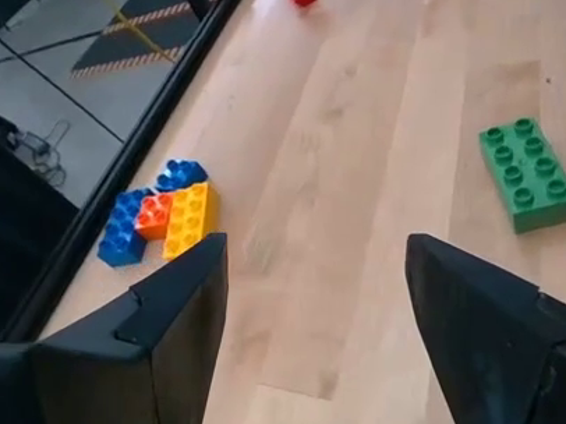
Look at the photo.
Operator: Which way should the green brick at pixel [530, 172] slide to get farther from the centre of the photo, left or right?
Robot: right
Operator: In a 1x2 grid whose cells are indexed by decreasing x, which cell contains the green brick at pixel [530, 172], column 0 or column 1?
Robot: column 0
